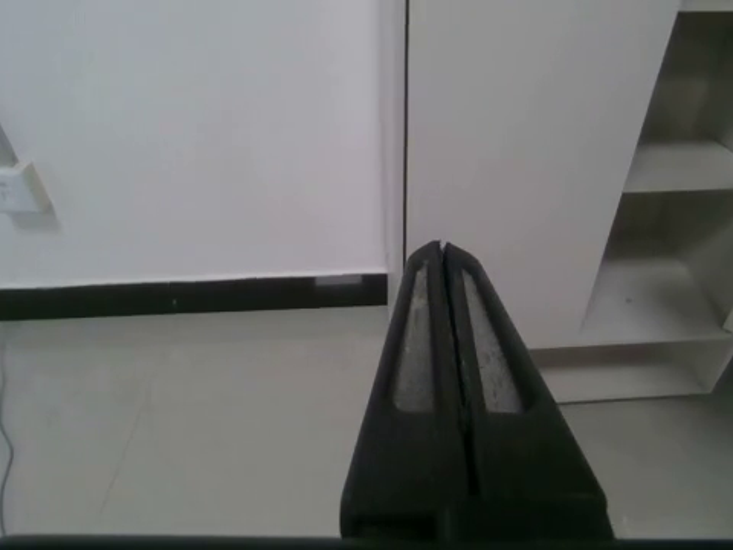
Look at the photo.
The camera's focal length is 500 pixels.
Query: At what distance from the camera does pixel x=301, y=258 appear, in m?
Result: 0.756
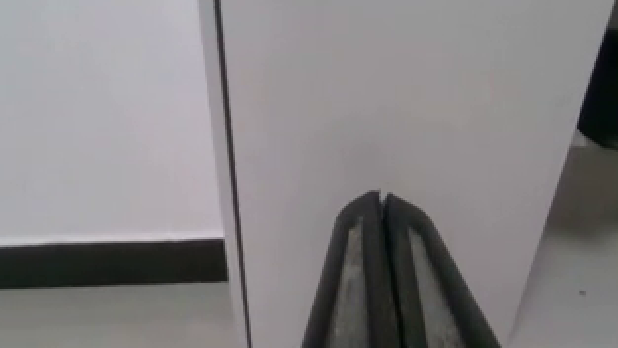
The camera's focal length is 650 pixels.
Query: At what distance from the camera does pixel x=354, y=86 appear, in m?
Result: 0.369
